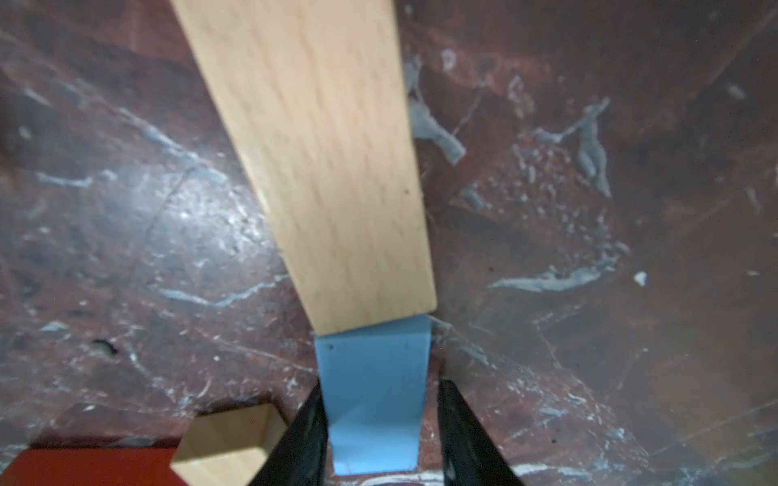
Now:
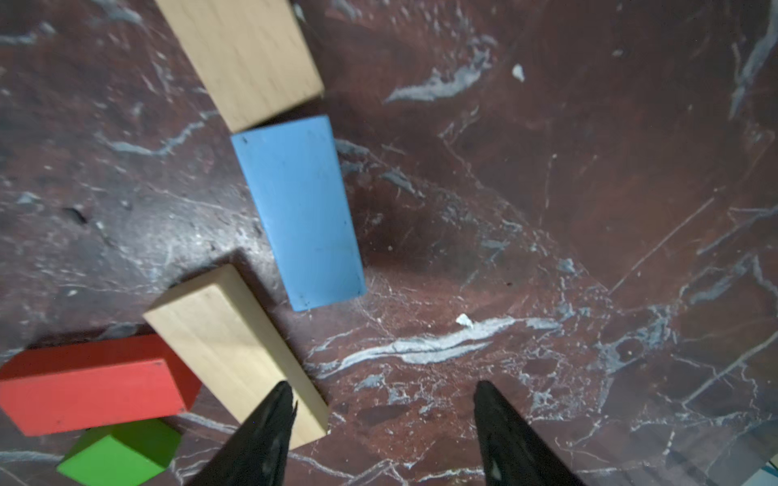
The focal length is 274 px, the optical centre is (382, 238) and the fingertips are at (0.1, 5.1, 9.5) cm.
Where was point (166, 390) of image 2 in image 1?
out of view
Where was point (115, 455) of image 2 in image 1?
out of view
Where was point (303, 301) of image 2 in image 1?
[347, 468]
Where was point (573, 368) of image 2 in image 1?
out of view
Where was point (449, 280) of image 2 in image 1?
[495, 433]
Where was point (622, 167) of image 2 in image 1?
[709, 364]
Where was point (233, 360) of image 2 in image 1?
out of view
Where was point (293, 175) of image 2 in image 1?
[376, 380]
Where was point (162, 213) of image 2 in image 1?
[206, 354]
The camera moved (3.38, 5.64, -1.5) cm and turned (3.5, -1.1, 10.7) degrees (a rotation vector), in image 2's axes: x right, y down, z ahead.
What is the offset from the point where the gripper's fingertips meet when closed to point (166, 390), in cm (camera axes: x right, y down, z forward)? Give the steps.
Match in image 1: out of view, so can't triangulate
Depth ≈ 11.0 cm
Right of the camera ≈ -8.7 cm
Down from the camera ≈ 5.7 cm
From the fingertips = (right, down, depth) - fingertips = (-8.7, 5.7, 11.0) - (0.1, 5.1, 9.5) = (-8.8, 0.6, 1.5) cm
If I closed now, would that point be between the fingertips? no
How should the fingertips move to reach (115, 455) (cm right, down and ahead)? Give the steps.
Match in image 1: out of view, so can't triangulate
Depth ≈ 12.0 cm
Right of the camera ≈ -11.8 cm
Down from the camera ≈ 8.9 cm
From the fingertips = (right, down, depth) - fingertips = (-11.8, 8.9, 12.0) - (0.1, 5.1, 9.5) = (-11.9, 3.8, 2.5) cm
If I closed now, would that point be between the fingertips? no
